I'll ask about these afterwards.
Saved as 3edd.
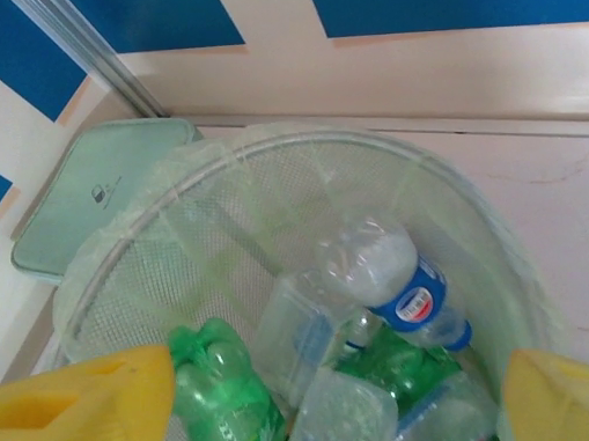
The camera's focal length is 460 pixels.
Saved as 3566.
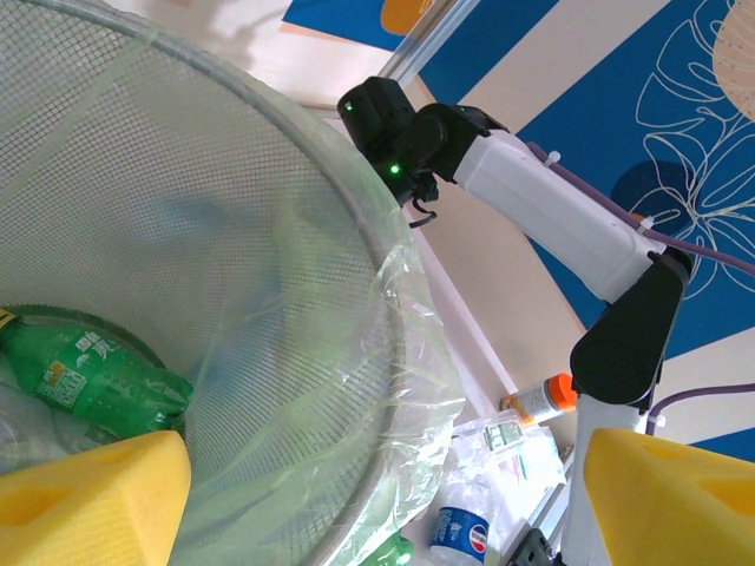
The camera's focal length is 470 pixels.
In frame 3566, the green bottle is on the left.
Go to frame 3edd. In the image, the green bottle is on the right.
